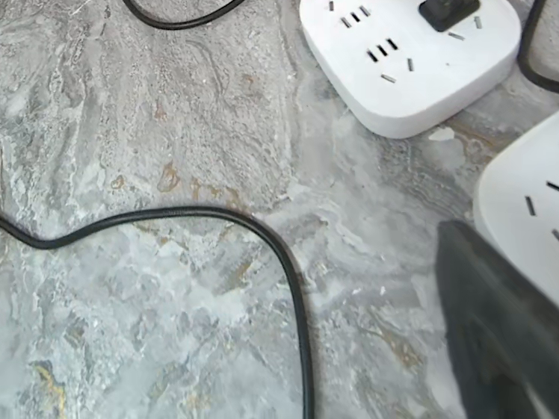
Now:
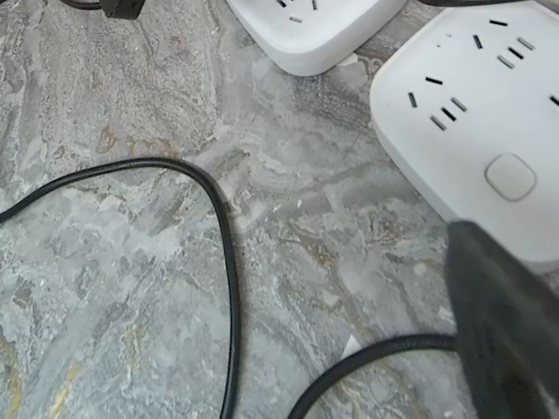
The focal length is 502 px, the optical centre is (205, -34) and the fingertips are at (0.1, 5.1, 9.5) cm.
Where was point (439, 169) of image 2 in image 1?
out of view
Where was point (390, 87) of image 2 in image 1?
[503, 185]
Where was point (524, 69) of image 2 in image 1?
out of view
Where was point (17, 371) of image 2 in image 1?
[66, 416]
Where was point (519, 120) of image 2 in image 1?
out of view
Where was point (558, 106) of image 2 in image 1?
out of view
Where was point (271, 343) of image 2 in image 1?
out of view
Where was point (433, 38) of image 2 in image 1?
[557, 136]
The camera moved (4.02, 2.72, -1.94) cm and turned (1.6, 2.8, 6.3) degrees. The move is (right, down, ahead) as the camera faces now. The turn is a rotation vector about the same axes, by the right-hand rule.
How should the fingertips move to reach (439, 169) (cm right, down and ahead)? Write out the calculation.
In image 1: out of view, so can't triangulate
Depth by eye ≈ 21.7 cm
Right of the camera ≈ 10.1 cm
Down from the camera ≈ 8.2 cm
Offset = (right, down, depth) - fingertips = (10.1, 8.2, 21.7) - (0.1, 5.1, 9.5) = (10.0, 3.1, 12.2) cm
If I closed now, would that point be between the fingertips? no
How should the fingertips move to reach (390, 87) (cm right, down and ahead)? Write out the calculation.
In image 1: (503, 185)
Lens distortion: small
Corrected for the turn = (503, 185) rotated by (-1.6, -2.8, -6.3) degrees = (496, 163)
Parallax in x = 496 - 390 = 106 px
Pixels from centre = 496 - 205 = 291 px
Depth = (focal length · move right - pixels from centre · move ahead) / parallax = (502 · 4.02 - 291 · (-1.94)) / 106 = (2018.04 - (-564.54)) / 106 = 2582.58 / 106 = 24.4 cm
Right of the camera ≈ 9.0 cm
Down from the camera ≈ 5.4 cm
Offset = (right, down, depth) - fingertips = (9.0, 5.4, 24.4) - (0.1, 5.1, 9.5) = (8.9, 0.3, 14.9) cm
If I closed now, would that point be between the fingertips? no
